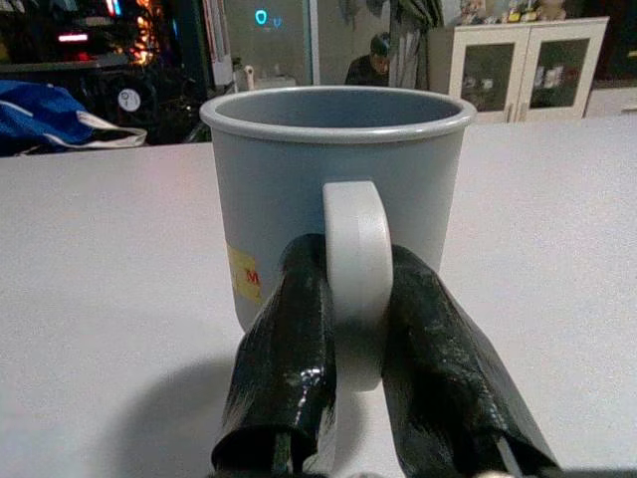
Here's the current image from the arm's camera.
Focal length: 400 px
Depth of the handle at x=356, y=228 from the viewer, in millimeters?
around 75 mm

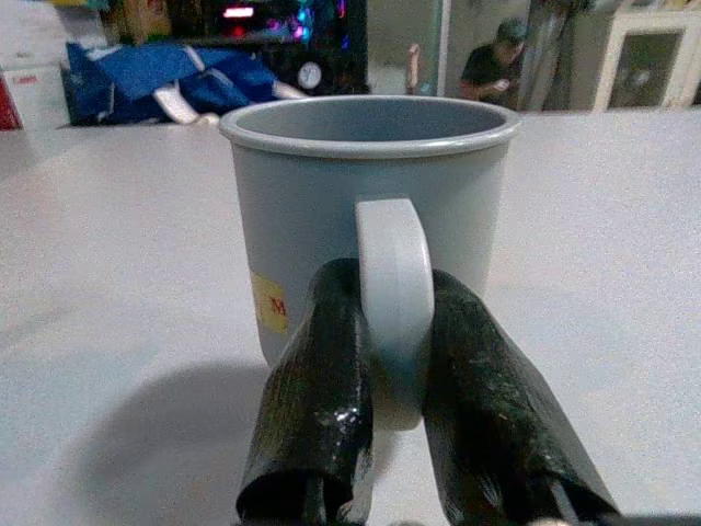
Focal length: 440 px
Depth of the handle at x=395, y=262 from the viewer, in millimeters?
around 74 mm

